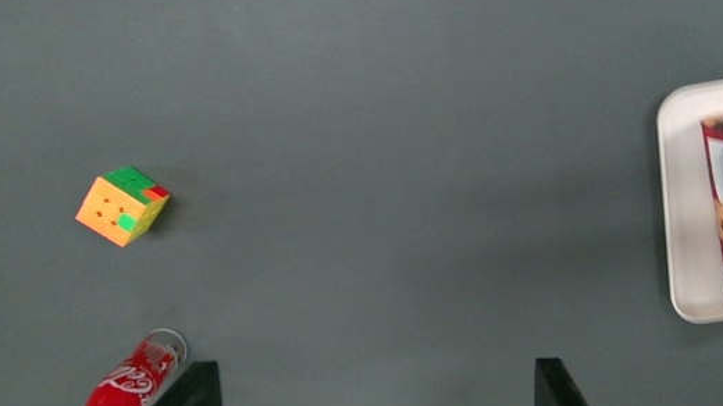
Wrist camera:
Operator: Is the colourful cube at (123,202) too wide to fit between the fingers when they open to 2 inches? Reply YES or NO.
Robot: YES
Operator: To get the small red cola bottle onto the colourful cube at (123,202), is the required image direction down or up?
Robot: up
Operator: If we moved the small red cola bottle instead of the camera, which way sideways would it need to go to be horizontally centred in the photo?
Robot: right
